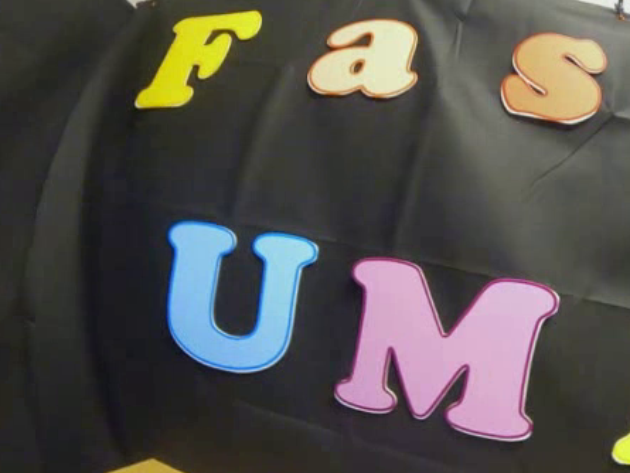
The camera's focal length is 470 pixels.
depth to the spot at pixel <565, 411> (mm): 633
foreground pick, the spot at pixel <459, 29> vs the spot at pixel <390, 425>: spot at pixel <390, 425>
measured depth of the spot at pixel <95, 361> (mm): 1040
